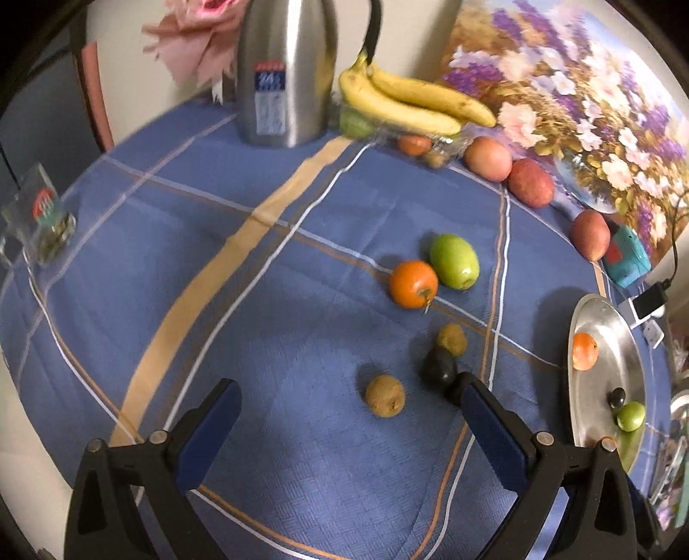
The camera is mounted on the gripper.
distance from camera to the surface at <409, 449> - 6.0 inches
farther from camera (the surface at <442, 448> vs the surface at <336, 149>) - the surface at <336, 149>
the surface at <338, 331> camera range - 7.2 inches
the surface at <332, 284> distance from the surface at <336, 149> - 7.8 inches
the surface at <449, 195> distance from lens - 10.9 inches
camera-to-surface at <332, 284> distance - 7.9 inches
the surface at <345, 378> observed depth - 6.7 inches
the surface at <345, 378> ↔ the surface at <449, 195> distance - 9.4 inches
